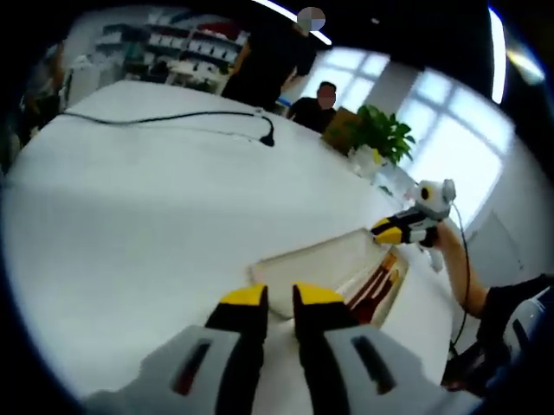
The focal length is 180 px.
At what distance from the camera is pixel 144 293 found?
81 mm

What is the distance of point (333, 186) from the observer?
1.360 feet

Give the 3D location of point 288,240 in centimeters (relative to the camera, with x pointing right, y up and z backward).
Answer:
(0.7, -3.8, -19.3)

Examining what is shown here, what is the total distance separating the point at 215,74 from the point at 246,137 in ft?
8.863

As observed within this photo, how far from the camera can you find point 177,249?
0.120 metres

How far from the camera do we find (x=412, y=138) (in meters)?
0.682

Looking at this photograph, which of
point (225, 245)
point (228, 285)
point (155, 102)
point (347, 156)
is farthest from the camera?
point (347, 156)

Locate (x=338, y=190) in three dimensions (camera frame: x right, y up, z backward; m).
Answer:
(0.130, 0.035, -0.409)

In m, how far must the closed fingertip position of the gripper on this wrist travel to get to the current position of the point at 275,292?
0.020

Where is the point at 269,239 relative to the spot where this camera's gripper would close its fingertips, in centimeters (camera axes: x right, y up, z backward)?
(-1.0, 1.6, -5.6)

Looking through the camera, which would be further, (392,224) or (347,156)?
(347,156)

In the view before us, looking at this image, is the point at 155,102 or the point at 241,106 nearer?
the point at 155,102

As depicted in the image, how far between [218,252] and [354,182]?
0.534 metres

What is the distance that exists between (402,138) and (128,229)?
3.333 feet

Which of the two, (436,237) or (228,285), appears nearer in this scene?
(228,285)

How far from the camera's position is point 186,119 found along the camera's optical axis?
12.71 inches

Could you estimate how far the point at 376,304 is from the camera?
152mm

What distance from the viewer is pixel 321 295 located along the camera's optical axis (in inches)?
3.33

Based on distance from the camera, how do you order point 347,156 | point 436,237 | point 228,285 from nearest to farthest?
point 228,285
point 436,237
point 347,156

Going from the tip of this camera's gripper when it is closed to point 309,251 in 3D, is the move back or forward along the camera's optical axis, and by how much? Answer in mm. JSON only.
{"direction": "forward", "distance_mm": 68}

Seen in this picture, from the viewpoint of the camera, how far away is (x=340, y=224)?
281 millimetres

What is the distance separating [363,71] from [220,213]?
3654 millimetres

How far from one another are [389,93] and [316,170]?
2.840 m

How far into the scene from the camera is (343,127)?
2.967ft

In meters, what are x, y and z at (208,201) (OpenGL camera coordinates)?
(-0.077, 0.005, -0.179)

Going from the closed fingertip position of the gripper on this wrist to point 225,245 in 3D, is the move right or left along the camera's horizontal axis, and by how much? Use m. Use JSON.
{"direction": "left", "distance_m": 0.046}

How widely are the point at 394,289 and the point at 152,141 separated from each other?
0.407 m
